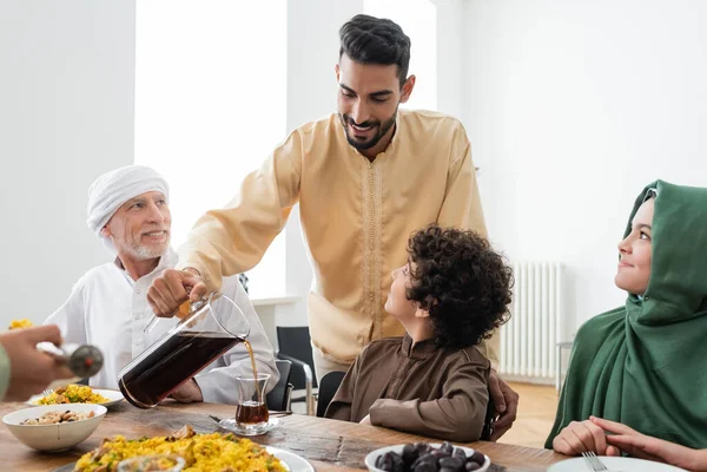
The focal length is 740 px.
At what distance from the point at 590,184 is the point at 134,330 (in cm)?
512

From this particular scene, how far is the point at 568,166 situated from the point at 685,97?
111 cm

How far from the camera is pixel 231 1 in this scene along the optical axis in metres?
4.77

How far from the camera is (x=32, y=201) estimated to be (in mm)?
3057

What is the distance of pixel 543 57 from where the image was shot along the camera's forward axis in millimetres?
6906

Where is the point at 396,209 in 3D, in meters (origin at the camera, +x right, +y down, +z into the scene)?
(0.13, -0.08, 2.26)

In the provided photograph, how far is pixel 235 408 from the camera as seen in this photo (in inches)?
71.5

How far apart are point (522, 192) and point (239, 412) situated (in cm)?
573

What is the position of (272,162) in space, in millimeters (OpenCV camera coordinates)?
(-245, -224, 2244)

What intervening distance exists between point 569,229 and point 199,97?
144 inches

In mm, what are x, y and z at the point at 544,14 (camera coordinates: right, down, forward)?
(1799, -2076, 6934)

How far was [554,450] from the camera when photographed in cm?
145

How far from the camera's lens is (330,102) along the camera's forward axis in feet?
17.4

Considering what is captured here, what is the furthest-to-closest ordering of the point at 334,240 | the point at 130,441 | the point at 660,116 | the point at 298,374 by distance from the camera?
the point at 660,116 > the point at 298,374 > the point at 334,240 > the point at 130,441

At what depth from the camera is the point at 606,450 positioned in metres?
1.44

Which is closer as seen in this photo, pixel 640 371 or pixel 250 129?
pixel 640 371

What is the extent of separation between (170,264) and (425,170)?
2.92ft

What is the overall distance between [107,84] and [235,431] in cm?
236

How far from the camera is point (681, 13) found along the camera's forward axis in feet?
20.3

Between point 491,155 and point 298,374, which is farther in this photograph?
point 491,155

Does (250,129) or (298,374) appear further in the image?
(250,129)

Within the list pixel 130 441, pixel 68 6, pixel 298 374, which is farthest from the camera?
pixel 298 374

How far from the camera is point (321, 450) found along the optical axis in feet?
4.65
